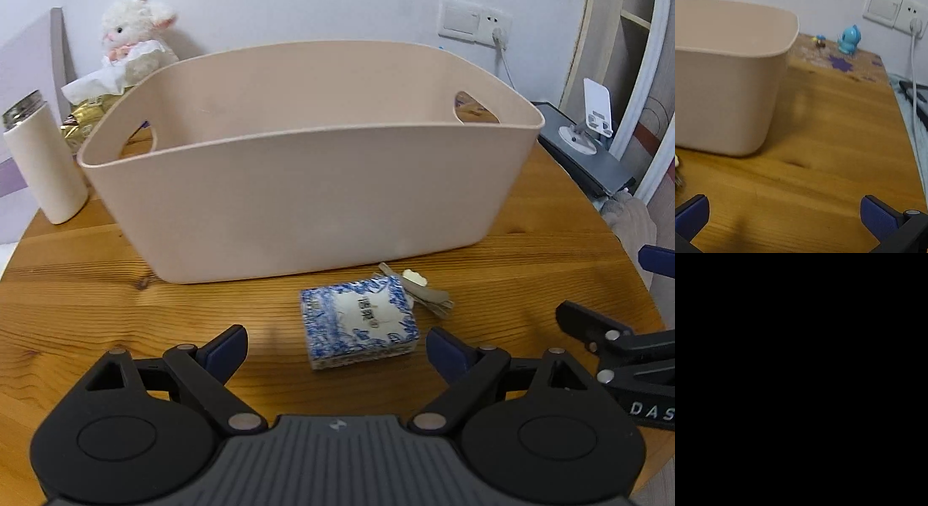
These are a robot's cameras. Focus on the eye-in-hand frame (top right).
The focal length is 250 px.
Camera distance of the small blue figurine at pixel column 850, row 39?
about 567 millimeters

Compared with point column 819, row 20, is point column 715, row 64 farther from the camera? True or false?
false

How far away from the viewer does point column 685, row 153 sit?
about 246 millimeters

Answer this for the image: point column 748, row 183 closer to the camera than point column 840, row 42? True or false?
true

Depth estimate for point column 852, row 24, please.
about 621 millimeters

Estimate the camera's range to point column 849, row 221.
about 226 millimeters

